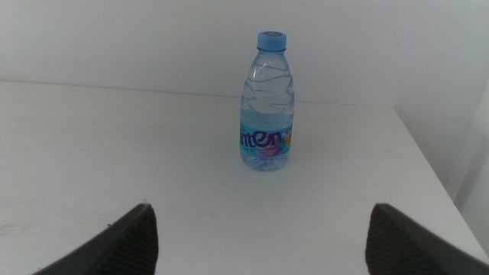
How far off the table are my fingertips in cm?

About 16.6 cm.

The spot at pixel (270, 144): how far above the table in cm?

About 4.4 cm.

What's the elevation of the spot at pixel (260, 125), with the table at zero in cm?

About 6.7 cm.

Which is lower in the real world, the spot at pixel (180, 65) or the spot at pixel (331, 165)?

The spot at pixel (331, 165).

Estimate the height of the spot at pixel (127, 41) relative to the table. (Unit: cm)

About 9.0 cm.

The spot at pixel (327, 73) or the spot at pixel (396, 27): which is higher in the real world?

The spot at pixel (396, 27).

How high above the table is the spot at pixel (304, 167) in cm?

About 0.0 cm.

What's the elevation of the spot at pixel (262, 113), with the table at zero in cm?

About 8.1 cm.

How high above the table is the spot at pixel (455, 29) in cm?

About 14.4 cm.

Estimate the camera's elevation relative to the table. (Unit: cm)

About 25.3 cm.

